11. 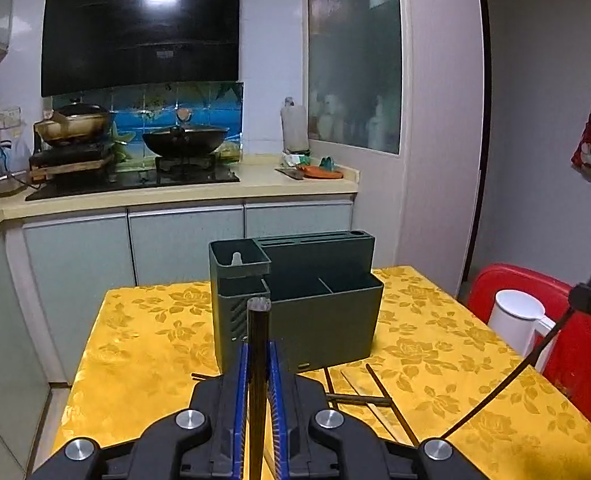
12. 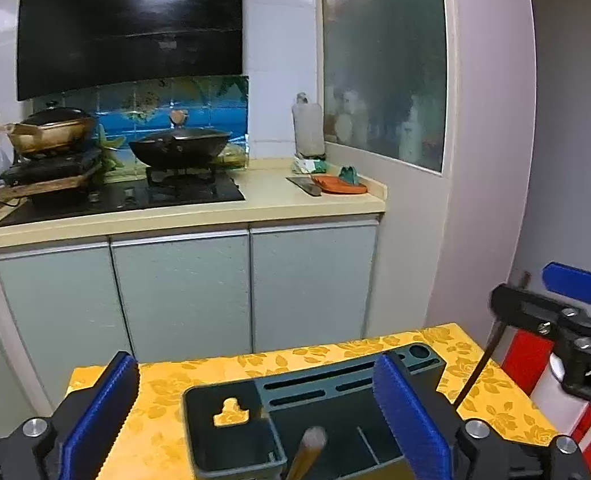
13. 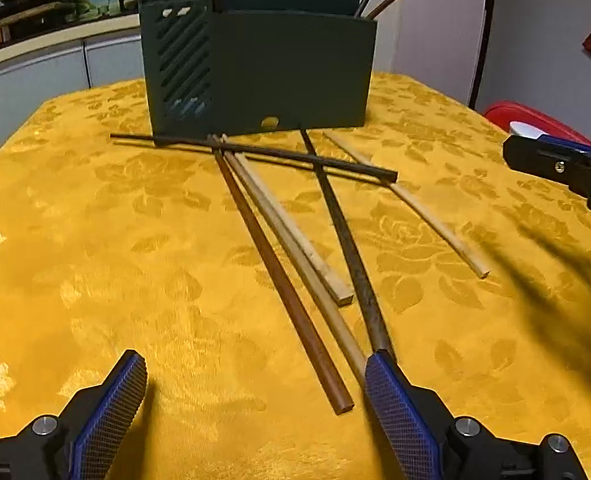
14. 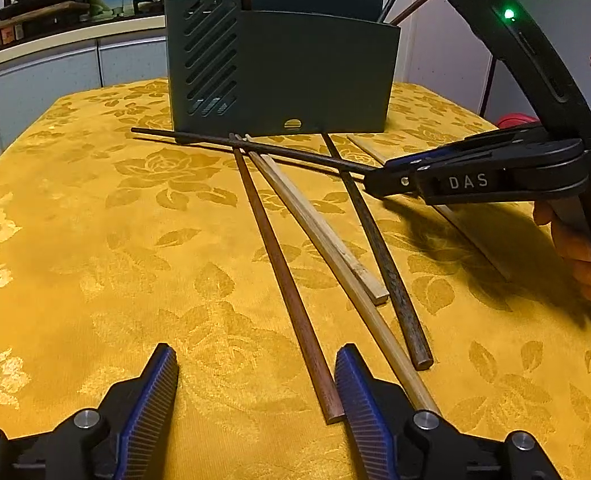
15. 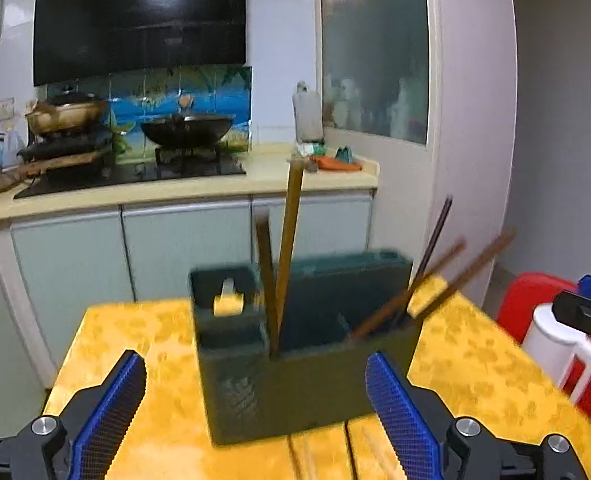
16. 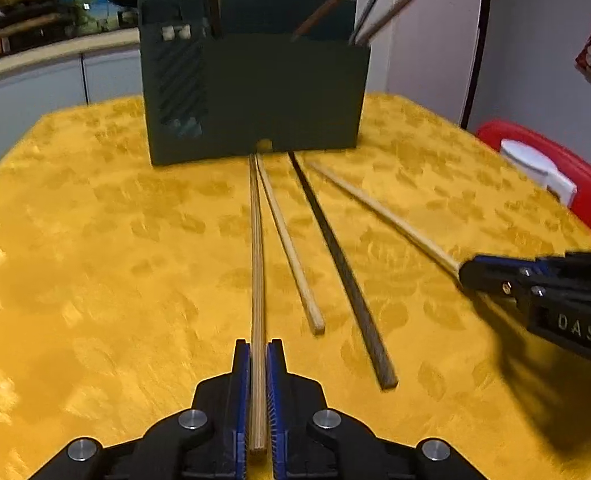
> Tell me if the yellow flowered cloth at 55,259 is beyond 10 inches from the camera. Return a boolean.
False
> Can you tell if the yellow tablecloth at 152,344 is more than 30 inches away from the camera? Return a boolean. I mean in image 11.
False
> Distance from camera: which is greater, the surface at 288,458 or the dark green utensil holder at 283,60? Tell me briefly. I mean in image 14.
The dark green utensil holder at 283,60 is farther.
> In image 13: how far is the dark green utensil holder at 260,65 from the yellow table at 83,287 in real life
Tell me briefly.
About 8.7 inches.
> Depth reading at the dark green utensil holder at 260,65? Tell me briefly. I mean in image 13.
Looks like 10.6 inches.
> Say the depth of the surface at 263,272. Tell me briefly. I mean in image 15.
7.9 inches, roughly.
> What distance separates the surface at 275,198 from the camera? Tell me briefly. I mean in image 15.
Its depth is about 38.9 inches.
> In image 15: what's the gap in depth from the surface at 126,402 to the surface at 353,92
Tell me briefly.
About 42.5 inches.
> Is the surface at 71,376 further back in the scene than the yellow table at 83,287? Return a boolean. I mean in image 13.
False
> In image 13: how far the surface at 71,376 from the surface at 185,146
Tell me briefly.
Estimated: 8.5 inches.
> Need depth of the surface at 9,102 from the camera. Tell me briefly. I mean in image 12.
It's roughly 38.2 inches from the lens.
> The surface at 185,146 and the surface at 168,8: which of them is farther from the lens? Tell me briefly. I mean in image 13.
The surface at 185,146 is more distant.
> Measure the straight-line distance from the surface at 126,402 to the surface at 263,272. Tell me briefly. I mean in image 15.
Straight line: 4.7 inches.
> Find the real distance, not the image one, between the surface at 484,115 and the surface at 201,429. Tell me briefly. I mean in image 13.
About 34.9 inches apart.
